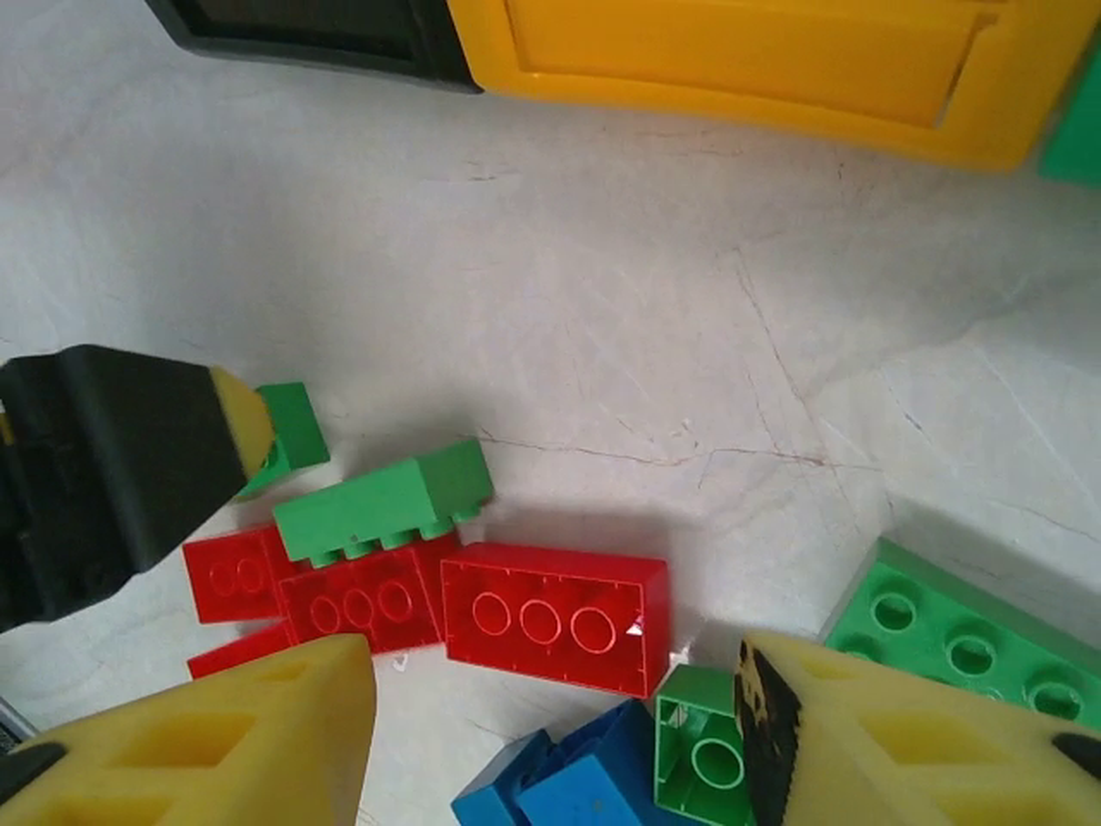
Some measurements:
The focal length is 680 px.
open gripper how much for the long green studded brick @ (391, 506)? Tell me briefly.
Width-wise, the long green studded brick @ (391, 506) comes in at 0.9 in.

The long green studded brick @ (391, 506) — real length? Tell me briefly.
The maximum extent of the long green studded brick @ (391, 506) is roughly 2.7 in.

